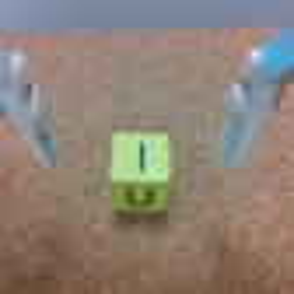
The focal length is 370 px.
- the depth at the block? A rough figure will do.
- 206 millimeters
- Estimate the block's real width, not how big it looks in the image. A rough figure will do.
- 34 millimeters
